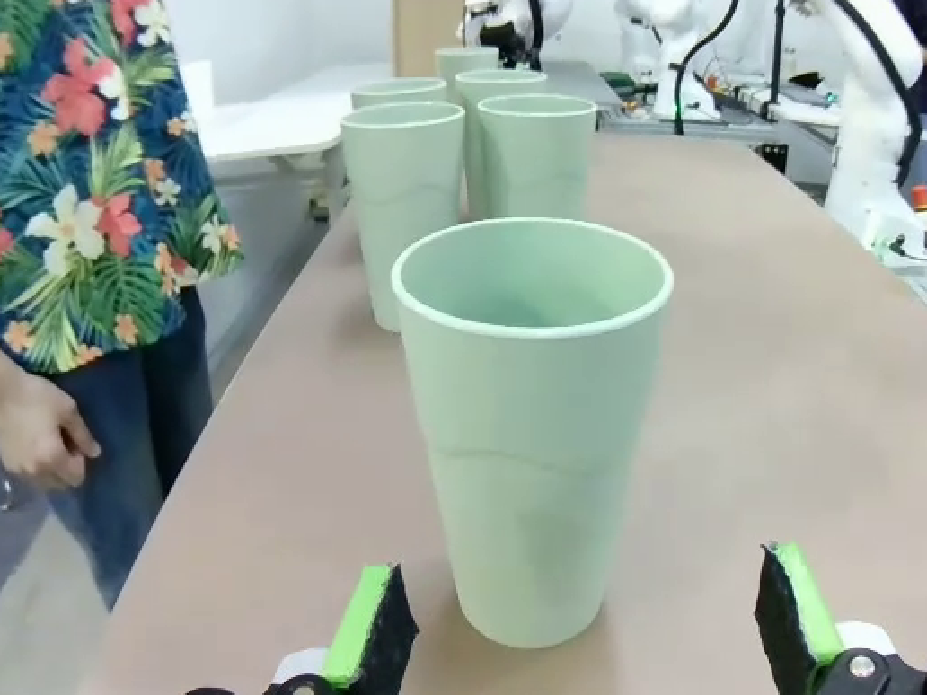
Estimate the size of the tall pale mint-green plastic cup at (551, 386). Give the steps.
Physical size: about 16.8 cm
Edge pixels: (521, 219), (594, 618)
Size in the image = sqrt((594 - 521)^2 + (618 - 219)^2) = 406 px
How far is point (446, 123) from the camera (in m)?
0.403
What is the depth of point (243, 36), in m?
2.205
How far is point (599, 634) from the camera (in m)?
0.273
